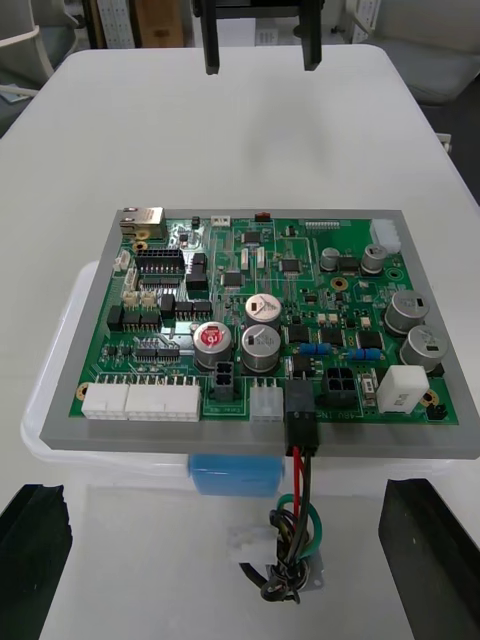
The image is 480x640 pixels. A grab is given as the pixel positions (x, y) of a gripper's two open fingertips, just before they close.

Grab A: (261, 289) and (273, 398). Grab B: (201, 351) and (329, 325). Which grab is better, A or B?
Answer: A

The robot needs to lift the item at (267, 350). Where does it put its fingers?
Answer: [[262, 291], [263, 396]]

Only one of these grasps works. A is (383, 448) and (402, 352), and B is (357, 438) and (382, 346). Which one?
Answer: A

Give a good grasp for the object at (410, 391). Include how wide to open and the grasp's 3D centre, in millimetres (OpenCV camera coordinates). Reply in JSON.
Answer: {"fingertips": [[374, 427], [399, 363]], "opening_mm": 35, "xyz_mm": [66, 33, 171]}

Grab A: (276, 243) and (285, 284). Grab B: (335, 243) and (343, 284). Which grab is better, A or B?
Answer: B

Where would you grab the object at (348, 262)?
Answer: [[347, 244], [357, 286]]

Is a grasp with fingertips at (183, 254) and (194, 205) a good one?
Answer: No

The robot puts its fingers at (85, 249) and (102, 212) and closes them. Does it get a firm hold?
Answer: No

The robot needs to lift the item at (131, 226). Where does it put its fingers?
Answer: [[97, 222], [196, 234]]

